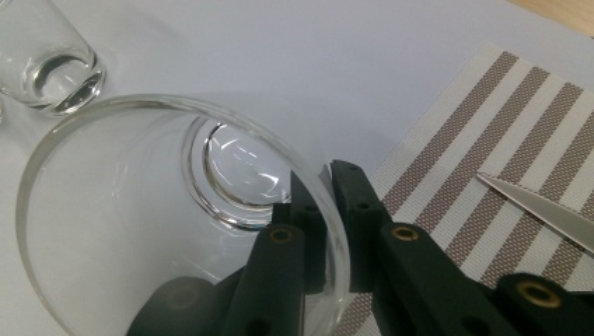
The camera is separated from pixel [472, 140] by 20 centimeters.
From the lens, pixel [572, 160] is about 19 centimeters away.
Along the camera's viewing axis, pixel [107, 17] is 27 centimeters out.
